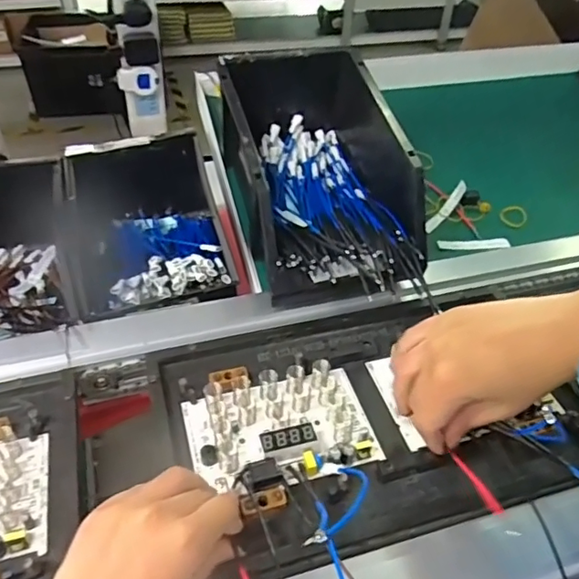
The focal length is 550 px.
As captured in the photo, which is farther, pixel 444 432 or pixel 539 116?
pixel 539 116

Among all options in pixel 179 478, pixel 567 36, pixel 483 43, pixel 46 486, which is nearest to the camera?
pixel 179 478

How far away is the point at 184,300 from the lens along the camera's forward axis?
1.766ft

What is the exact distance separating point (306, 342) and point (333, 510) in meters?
0.156

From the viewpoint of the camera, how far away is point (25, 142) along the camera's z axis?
246.9 centimetres

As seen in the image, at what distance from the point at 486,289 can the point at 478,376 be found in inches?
8.72

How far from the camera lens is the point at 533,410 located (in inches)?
17.11

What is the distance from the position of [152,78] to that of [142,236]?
24.9 centimetres

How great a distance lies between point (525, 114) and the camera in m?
0.874

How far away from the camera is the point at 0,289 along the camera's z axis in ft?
2.021

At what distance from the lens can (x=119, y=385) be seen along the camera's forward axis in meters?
0.487

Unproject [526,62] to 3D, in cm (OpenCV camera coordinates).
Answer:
(37.5, -35.9, 86.4)

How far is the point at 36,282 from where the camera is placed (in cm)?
62.4

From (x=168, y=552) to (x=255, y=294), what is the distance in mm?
301

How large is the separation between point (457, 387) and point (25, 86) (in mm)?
2578

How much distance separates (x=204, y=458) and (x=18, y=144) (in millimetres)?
2481

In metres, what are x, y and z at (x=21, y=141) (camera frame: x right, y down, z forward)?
(-1.210, -0.670, 2.464)

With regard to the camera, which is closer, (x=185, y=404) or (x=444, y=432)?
(x=444, y=432)

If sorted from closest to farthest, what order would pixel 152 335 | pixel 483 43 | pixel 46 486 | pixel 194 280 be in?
pixel 46 486
pixel 152 335
pixel 194 280
pixel 483 43

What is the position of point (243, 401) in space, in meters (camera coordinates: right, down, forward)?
(-0.036, 0.087, 0.424)

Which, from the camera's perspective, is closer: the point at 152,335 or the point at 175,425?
the point at 175,425

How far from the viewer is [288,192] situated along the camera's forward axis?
591 mm

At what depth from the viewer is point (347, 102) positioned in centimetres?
63.3
